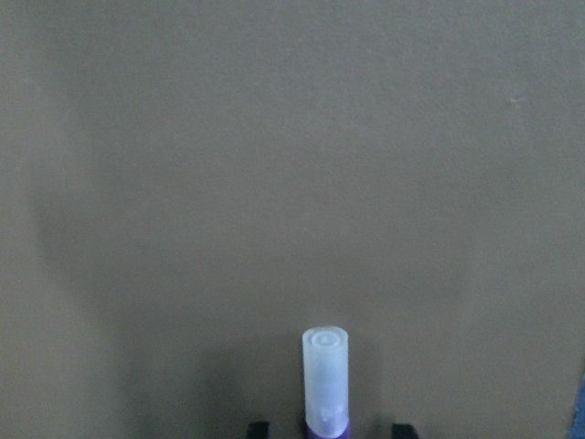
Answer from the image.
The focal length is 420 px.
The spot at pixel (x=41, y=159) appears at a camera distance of 14 centimeters.
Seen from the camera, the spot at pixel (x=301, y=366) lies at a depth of 16 centimeters.
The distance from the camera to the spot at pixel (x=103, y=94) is 13 centimeters.
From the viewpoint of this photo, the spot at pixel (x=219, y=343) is 15 centimeters away.
